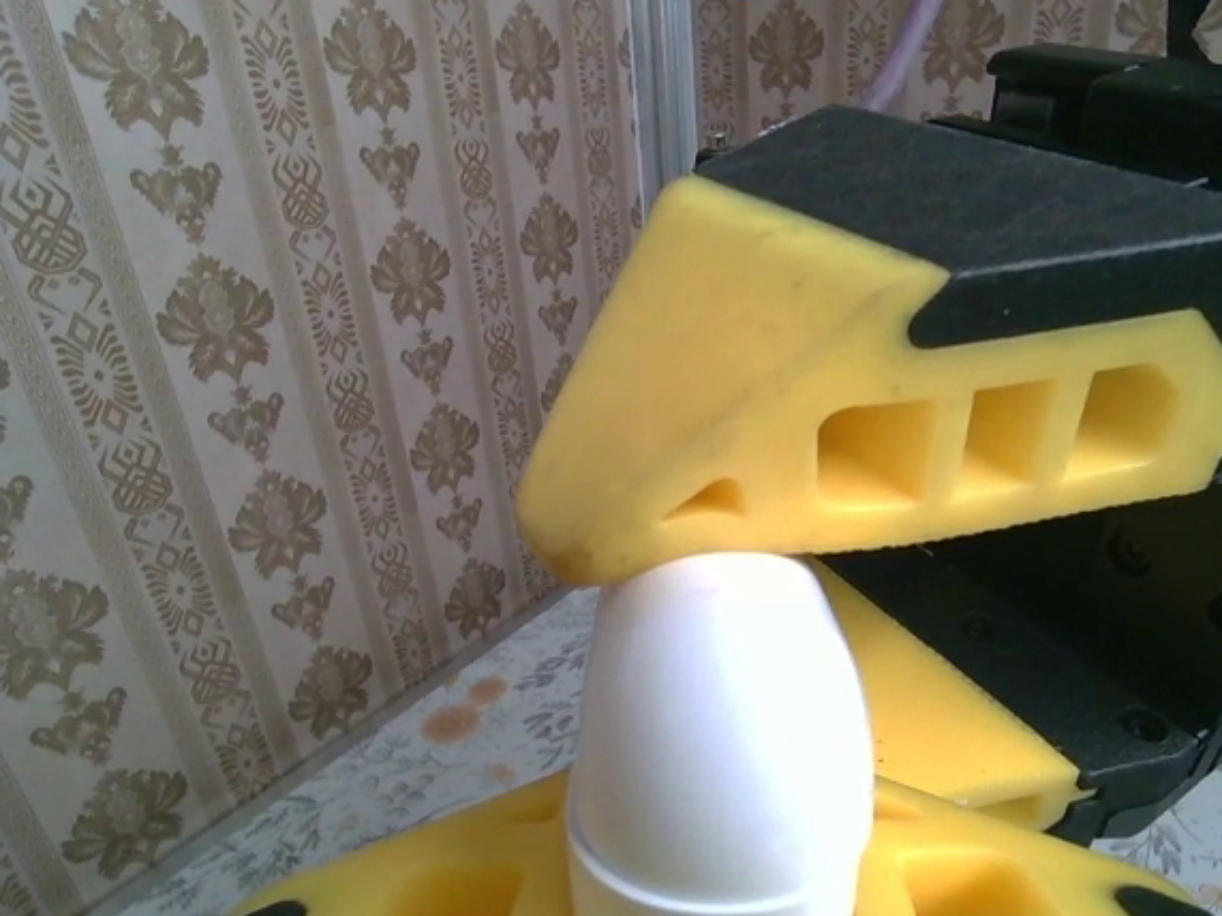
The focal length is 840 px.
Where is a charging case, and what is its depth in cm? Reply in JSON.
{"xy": [718, 777], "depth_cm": 5.0}
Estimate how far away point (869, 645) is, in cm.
12.5
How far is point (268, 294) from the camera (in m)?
0.508
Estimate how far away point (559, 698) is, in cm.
61.6
